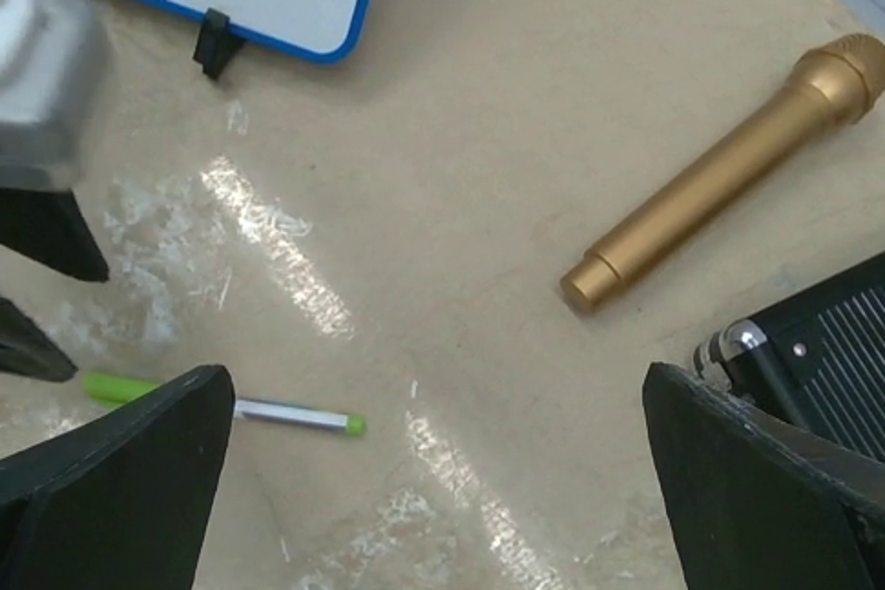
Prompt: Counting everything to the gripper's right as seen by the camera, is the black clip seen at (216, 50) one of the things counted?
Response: No.

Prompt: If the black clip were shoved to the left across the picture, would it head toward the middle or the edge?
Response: The edge.

